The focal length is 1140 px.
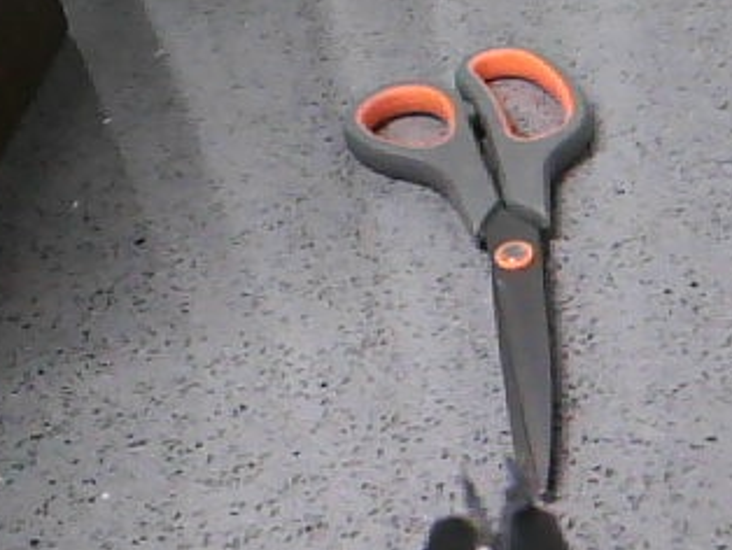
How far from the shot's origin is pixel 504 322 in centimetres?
29.2

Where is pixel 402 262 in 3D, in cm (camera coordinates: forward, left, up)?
(33.1, -1.0, 0.4)

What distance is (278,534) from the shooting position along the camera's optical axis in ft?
0.85

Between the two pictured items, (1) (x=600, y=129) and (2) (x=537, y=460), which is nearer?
(2) (x=537, y=460)

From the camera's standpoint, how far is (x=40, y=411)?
12.15 inches

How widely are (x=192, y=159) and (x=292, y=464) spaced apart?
0.16m

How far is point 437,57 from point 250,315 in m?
0.15

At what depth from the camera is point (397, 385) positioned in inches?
11.42

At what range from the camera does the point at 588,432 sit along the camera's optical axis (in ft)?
0.87

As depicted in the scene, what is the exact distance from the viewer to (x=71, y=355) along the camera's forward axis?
0.33 m

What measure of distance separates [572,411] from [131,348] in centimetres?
12.5

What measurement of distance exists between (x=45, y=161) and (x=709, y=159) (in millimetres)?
228

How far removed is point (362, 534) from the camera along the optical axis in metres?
0.25

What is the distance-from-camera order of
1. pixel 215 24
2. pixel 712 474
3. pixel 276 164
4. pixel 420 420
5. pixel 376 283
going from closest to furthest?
pixel 712 474
pixel 420 420
pixel 376 283
pixel 276 164
pixel 215 24

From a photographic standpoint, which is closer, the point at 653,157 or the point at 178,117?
the point at 653,157

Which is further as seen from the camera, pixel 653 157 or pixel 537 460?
pixel 653 157

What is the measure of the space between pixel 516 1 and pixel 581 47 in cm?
5.1

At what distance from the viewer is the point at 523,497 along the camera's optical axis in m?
0.25

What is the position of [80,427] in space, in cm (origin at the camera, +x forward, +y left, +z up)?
(30.1, 7.2, -3.9)

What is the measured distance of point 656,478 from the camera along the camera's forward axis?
248mm

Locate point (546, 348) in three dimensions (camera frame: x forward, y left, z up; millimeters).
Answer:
(281, -45, -18)

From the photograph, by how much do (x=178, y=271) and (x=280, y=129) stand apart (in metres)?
0.08

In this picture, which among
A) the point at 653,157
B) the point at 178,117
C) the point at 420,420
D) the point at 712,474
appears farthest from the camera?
the point at 178,117
